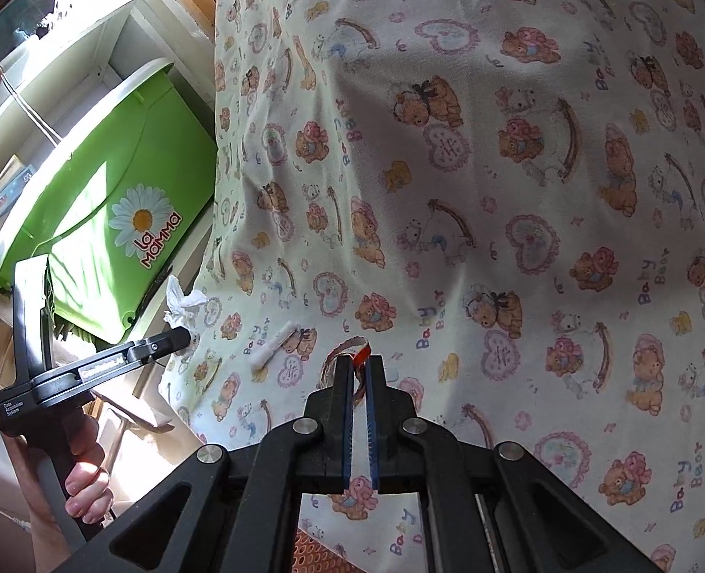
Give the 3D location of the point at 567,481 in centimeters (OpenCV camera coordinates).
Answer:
(11.2, 10.3, 10.9)

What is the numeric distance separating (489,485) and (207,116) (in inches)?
25.48

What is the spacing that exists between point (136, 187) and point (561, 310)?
535mm

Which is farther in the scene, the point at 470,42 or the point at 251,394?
the point at 251,394

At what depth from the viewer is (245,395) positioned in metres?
0.251

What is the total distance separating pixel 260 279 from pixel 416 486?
0.872 ft

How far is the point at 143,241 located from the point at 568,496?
21.14 inches

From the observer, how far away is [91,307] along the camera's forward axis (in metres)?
0.345

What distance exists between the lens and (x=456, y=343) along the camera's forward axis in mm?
167

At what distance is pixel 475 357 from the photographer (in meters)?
0.159

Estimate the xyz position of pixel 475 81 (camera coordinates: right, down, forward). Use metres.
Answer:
(0.059, -0.100, 0.118)

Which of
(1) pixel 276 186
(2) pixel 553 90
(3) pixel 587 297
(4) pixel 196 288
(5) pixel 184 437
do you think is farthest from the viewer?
(5) pixel 184 437

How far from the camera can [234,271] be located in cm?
31.3

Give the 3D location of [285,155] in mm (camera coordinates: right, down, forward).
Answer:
(-53, -103, 226)

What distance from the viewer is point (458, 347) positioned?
0.165m

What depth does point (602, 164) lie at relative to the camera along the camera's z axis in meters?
0.109

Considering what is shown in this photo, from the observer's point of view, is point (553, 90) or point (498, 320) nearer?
point (553, 90)

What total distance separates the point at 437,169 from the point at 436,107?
0.036 meters

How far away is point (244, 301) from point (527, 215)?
0.891ft

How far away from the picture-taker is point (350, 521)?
0.497 ft

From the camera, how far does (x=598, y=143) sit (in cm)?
10.5

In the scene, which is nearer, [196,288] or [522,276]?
[522,276]

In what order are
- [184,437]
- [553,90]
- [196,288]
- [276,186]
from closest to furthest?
1. [553,90]
2. [276,186]
3. [196,288]
4. [184,437]
